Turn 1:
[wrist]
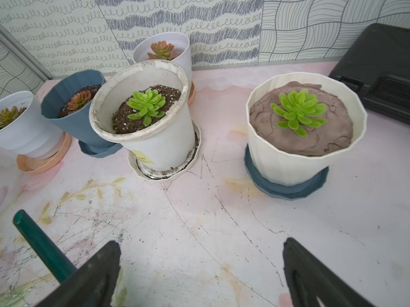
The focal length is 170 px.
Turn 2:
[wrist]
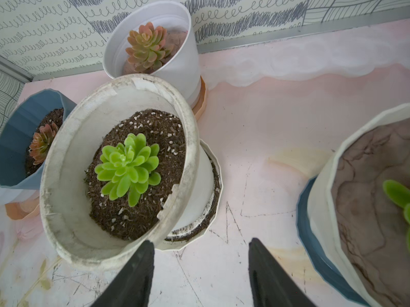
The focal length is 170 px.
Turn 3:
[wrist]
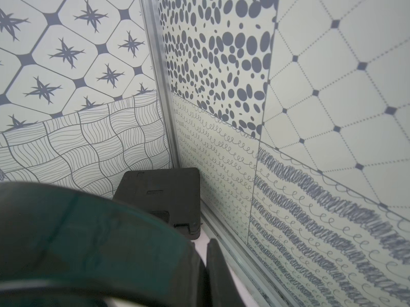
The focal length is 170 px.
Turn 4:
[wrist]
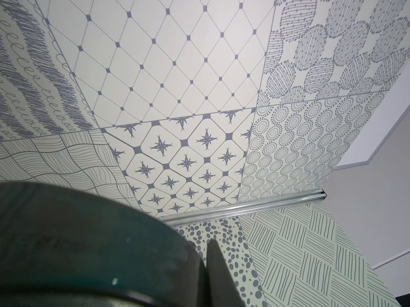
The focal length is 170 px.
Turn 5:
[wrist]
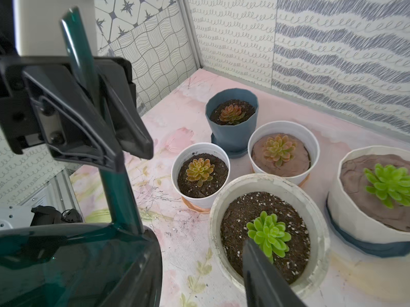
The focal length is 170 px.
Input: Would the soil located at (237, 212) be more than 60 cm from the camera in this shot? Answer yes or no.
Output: no
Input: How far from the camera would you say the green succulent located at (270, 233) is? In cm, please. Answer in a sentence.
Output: I'd estimate 26.1 cm.
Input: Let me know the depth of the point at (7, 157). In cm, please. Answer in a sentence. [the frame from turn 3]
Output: It's roughly 35.5 cm from the lens.
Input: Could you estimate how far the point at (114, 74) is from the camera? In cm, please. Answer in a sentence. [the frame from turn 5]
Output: The camera is 12.7 cm from the point at (114, 74).
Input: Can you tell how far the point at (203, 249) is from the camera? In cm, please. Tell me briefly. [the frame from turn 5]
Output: Roughly 39.6 cm.
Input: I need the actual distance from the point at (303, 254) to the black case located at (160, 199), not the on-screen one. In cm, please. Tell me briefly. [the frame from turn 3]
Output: Somewhere around 31.6 cm.
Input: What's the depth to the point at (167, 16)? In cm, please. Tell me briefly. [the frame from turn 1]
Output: Maybe 43.2 cm.
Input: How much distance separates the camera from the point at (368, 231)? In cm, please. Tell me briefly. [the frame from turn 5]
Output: Roughly 27.6 cm from the viewpoint.
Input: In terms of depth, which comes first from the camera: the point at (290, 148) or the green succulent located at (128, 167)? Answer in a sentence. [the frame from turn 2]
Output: I'd say the green succulent located at (128, 167).
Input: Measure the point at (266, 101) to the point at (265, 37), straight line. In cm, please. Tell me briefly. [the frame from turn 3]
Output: Around 7.1 cm, point to point.
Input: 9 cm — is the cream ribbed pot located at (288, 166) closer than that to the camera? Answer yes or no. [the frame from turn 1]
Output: no
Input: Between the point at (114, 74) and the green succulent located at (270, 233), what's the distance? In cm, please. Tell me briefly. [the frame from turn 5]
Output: approx 27.0 cm
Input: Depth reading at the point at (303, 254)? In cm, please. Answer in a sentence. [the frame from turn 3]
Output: It's about 29.6 cm away.
